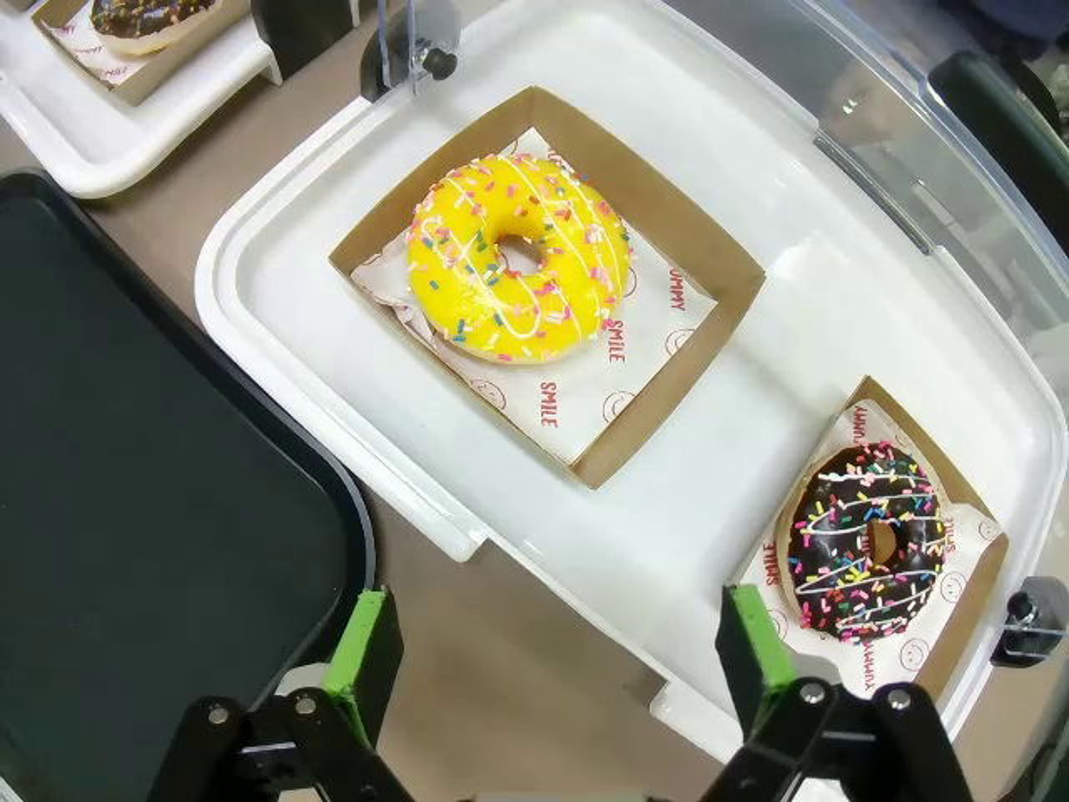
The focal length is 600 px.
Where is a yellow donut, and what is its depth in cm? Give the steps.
Location: (498, 313)
Edges: (428, 197), (602, 324)
Size in pixels = √((602 − 428)² + (324 − 197)²) = 215 px
Actual size ≈ 8.8 cm
Distance from the camera = focal length × actual size / size in pixels = 600 × 8.8 / 215 = 24.6 cm
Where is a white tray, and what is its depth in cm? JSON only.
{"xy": [640, 552], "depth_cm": 25.3}
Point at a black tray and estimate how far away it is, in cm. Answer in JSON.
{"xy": [187, 550], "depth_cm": 23.1}
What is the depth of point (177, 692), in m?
0.22
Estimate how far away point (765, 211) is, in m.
0.30
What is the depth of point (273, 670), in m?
0.23
